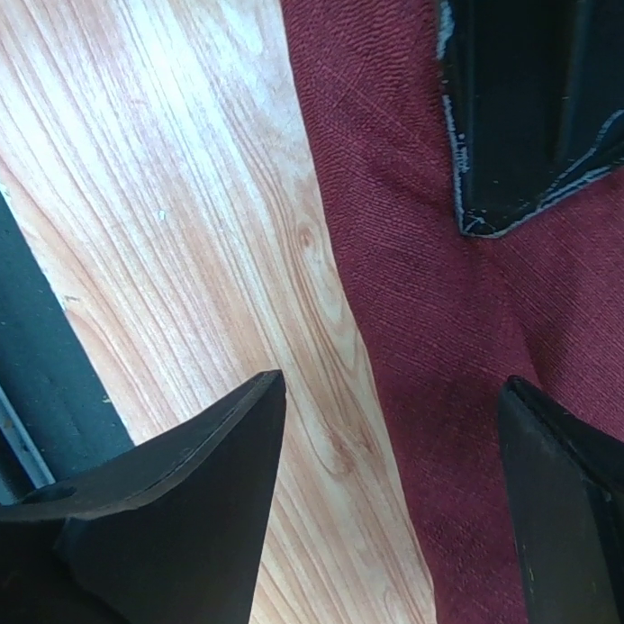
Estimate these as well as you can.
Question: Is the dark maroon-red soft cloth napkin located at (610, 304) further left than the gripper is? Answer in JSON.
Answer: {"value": false}

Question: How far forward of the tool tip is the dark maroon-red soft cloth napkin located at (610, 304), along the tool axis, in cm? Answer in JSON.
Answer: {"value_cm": 4.1}

